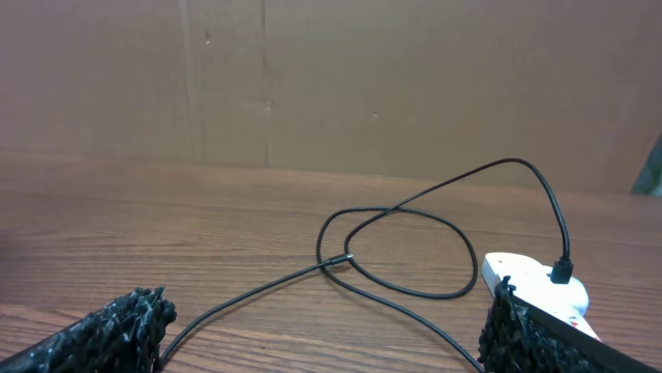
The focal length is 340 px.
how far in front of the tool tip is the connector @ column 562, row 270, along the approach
~0.158 meters
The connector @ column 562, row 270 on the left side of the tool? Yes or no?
no
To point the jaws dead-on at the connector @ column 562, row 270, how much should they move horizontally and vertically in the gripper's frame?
0.199 meters to the right, 0.114 meters down
